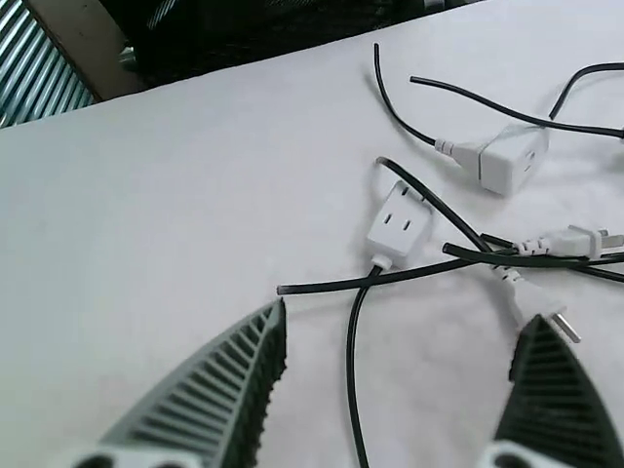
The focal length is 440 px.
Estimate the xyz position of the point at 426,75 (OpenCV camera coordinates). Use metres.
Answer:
(0.081, -0.099, 0.289)

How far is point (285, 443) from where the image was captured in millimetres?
191

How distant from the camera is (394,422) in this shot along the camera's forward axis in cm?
18.8

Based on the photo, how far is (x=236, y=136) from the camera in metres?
0.293

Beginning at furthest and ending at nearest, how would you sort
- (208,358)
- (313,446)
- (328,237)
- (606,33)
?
(606,33) → (328,237) → (313,446) → (208,358)

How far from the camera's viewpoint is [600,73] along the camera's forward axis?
265mm

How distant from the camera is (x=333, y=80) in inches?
11.91

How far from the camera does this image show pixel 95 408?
215 millimetres

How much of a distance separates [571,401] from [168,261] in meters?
0.210

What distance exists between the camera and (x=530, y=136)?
0.230m

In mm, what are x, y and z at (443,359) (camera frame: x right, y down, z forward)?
(62, 58, 197)

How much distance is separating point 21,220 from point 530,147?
0.307 meters

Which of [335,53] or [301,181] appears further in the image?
[335,53]

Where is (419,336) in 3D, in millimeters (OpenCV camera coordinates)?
(54, 50, 204)

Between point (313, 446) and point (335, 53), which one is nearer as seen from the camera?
point (313, 446)

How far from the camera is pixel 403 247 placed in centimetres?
22.6

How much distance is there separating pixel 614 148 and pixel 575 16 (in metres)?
0.115

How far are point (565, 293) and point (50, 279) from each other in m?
0.273

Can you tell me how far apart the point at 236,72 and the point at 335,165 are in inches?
4.71

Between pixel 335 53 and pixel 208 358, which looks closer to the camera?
pixel 208 358

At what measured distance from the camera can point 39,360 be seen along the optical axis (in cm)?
23.4

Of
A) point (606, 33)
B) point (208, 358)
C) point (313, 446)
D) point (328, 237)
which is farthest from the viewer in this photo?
point (606, 33)

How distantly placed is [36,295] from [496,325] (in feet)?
0.809
